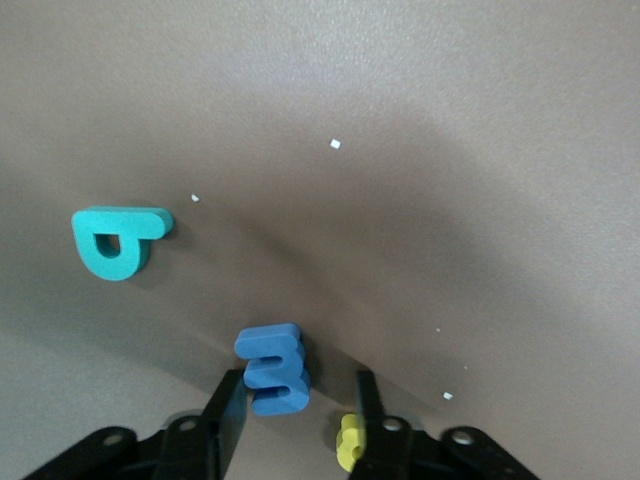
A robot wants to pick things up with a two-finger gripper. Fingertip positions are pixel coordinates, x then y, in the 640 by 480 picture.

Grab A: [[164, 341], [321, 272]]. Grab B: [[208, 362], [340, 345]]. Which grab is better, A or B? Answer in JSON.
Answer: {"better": "B", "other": "misses"}

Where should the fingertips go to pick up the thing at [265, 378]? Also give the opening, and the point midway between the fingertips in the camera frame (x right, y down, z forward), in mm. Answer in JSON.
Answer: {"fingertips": [[203, 396], [356, 338]], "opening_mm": 69, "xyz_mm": [-18, 49, 152]}

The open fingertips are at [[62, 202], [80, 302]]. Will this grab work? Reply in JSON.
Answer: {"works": false, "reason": "slips"}

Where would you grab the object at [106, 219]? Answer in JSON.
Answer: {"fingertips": [[120, 135], [130, 328]]}

